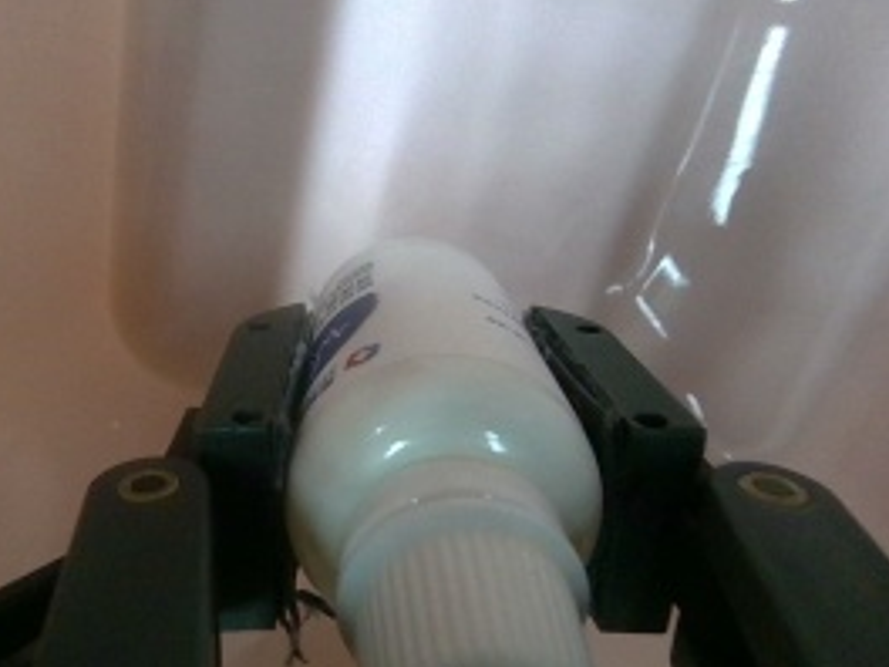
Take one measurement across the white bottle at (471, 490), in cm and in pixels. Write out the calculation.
Real size ≈ 3.1 cm
Edges: (287, 493), (597, 488)
Size in the image = √((597 - 287)² + (493 - 488)²) = 310 px
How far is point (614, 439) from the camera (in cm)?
7.7
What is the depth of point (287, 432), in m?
0.079
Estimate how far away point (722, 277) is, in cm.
13.4
